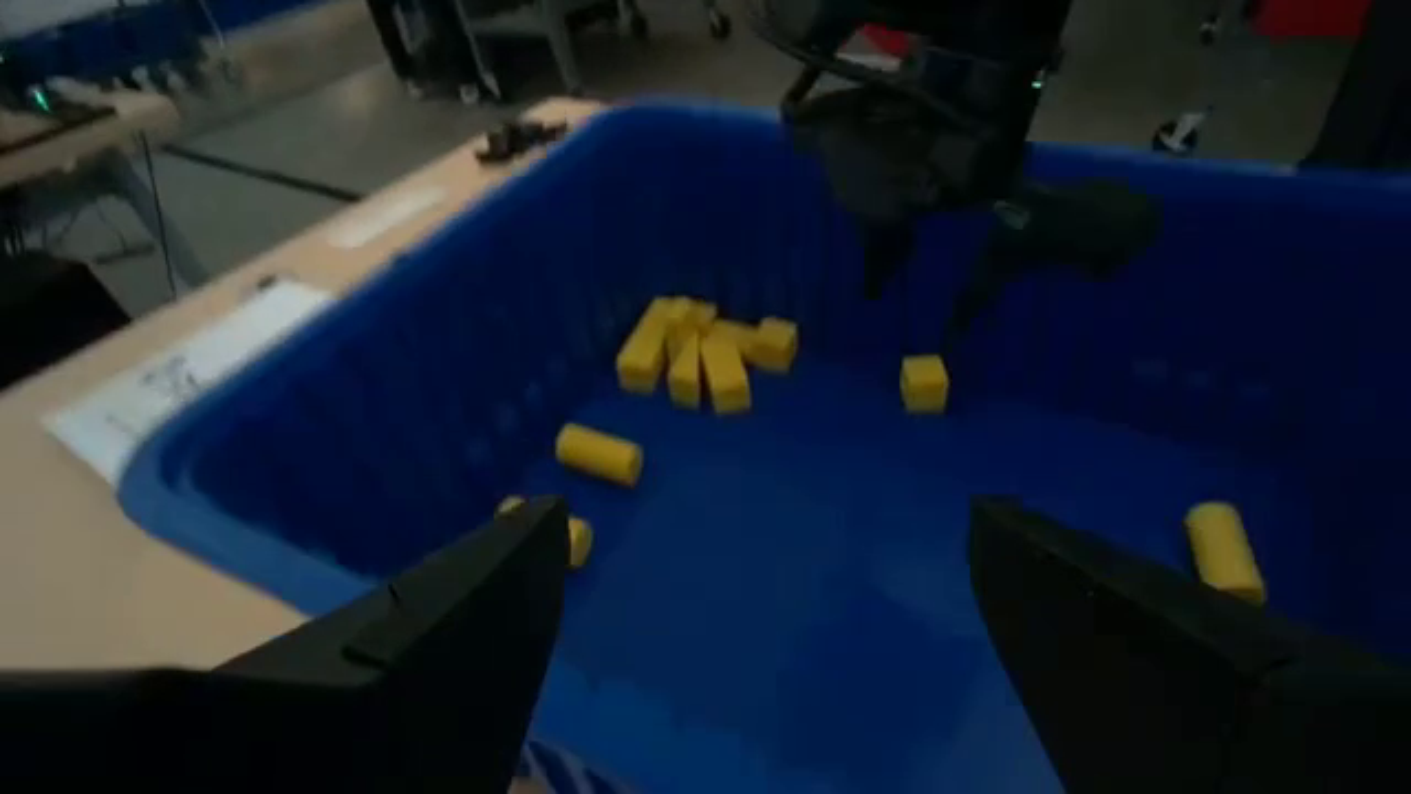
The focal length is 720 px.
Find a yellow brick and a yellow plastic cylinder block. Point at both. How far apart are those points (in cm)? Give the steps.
Yellow brick: pixel (922, 367), depth ≈ 54.1 cm
Yellow plastic cylinder block: pixel (605, 455), depth ≈ 52.6 cm
Offset in the image plane ≈ 24.7 cm
Depth offset = 54.1 − 52.6 = 1.5 cm
Straight-line distance = √(offset in the image plane² + depth offset²) = √(24.7² + 1.5²) = 24.7 cm
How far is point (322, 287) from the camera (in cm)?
91.1
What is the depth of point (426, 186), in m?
1.117
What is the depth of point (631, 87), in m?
3.302
